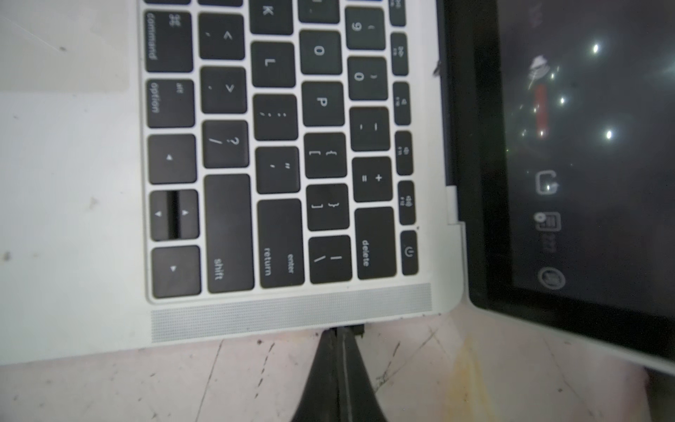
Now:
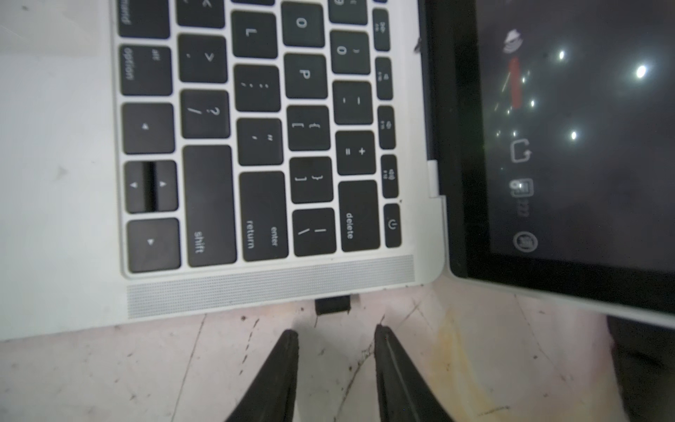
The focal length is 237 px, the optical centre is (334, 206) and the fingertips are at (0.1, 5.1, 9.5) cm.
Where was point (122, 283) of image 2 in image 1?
[146, 308]
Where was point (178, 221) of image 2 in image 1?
[199, 249]
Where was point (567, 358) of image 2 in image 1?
[595, 392]
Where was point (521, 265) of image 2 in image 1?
[546, 302]
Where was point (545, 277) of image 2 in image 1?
[573, 318]
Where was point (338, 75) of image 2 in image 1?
[355, 101]
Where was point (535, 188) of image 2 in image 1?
[563, 222]
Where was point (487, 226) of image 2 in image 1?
[510, 258]
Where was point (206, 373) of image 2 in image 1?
[223, 395]
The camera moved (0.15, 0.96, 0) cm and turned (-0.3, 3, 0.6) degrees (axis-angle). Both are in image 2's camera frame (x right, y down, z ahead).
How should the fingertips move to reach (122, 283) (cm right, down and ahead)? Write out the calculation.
Same point in image 1: (146, 308)
Lens distortion: small
Corrected for the turn = (146, 308) rotated by (0.3, -3, -0.6) degrees = (127, 313)
Parallax in y = 313 - 283 = 30 px
Pixels from centre = 313 - 206 = 107 px
Depth = (focal length * move down - pixels from centre * move ahead) / parallax = (237 * 0.96 - 107 * 0) / 30 = (227.52 - 0) / 30 = 227.52 / 30 = 7.6 cm
Right of the camera ≈ -6.8 cm
Down from the camera ≈ 2.3 cm
Offset = (right, down, depth) - fingertips = (-6.8, 2.3, 7.6) - (0.1, 5.1, 9.5) = (-6.9, -2.8, -1.9) cm
Between the fingers? no
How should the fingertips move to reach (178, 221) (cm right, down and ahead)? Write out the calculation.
Same point in image 1: (199, 249)
Lens distortion: small, but non-square pixels can throw off triangulation
Depth by eye ≈ 8.3 cm
Right of the camera = (x - centre x) * depth / focal length = (178 - 334) * 8.3 / 237 = -5.5 cm
Down from the camera = (y - centre y) * depth / focal length = (221 - 206) * 8.3 / 237 = 0.5 cm
Offset = (right, down, depth) - fingertips = (-5.5, 0.5, 8.3) - (0.1, 5.1, 9.5) = (-5.6, -4.6, -1.2) cm
Between the fingers? no
